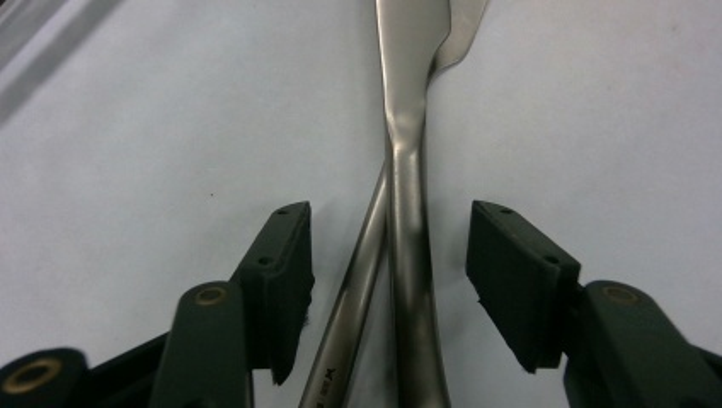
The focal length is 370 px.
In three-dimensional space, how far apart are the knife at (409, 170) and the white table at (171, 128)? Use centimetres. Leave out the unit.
7.6
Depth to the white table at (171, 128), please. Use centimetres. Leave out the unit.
11.6
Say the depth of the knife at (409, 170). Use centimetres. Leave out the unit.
10.4
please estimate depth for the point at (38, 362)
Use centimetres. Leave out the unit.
5.3
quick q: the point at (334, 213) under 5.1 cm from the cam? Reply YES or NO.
NO
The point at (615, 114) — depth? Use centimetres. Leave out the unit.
11.3
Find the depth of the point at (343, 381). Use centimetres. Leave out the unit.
10.8
